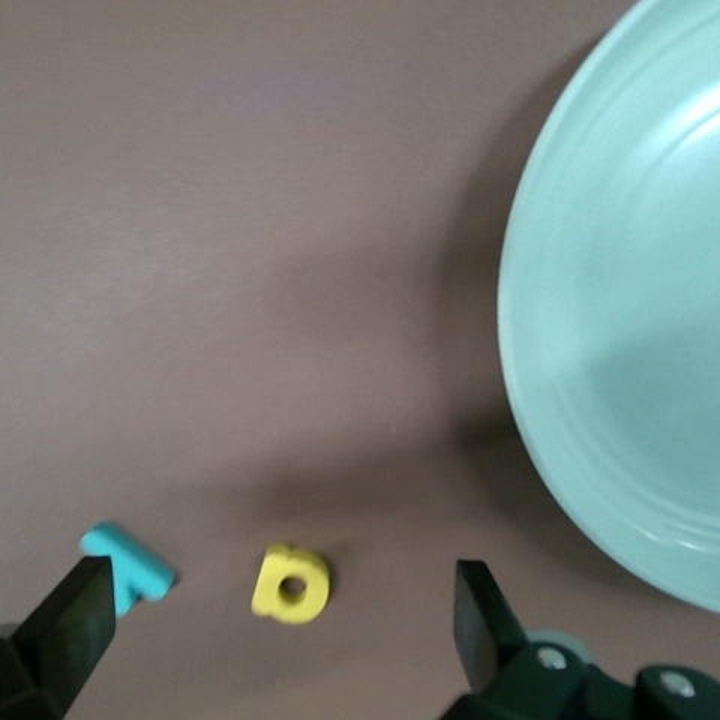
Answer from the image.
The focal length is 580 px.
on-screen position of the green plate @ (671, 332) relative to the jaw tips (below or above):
above
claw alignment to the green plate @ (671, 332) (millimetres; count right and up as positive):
(117, 67)
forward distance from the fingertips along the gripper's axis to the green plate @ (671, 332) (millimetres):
22
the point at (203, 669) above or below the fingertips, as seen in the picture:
below
